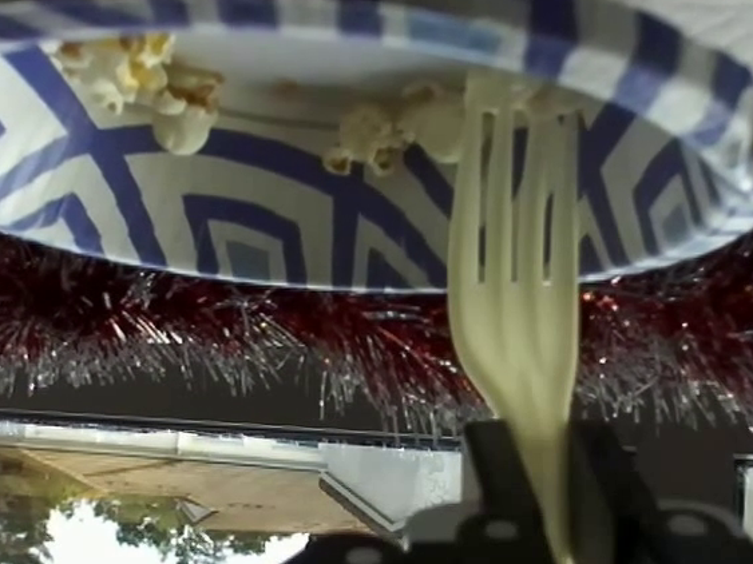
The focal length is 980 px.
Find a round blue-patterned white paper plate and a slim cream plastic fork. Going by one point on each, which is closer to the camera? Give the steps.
Round blue-patterned white paper plate: pixel (323, 24), depth ≈ 10.2 cm
Slim cream plastic fork: pixel (512, 231), depth ≈ 17.8 cm
Comparison: 10.2 < 17.8
Answer: round blue-patterned white paper plate
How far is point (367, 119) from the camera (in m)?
0.206
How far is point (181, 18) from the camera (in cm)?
10.3
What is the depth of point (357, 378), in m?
0.332
